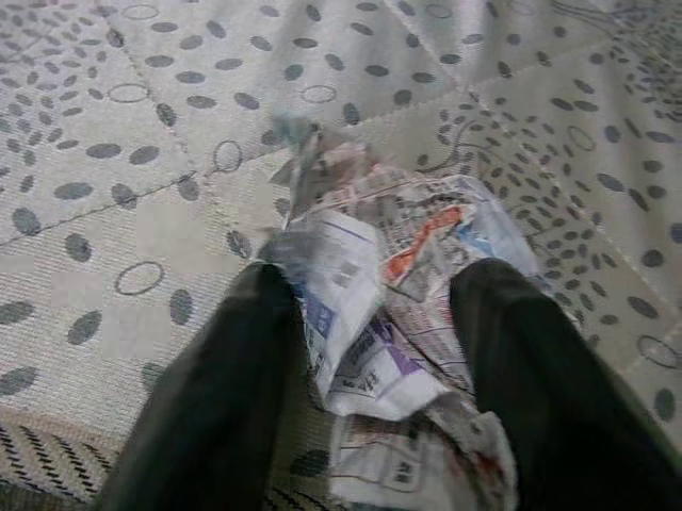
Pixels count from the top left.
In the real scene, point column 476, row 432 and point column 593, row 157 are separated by 10.8 cm, point to point.
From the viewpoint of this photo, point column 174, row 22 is 13.4 cm away.
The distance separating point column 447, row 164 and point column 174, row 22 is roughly 9.5 cm.
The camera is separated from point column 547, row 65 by 15.4 cm.
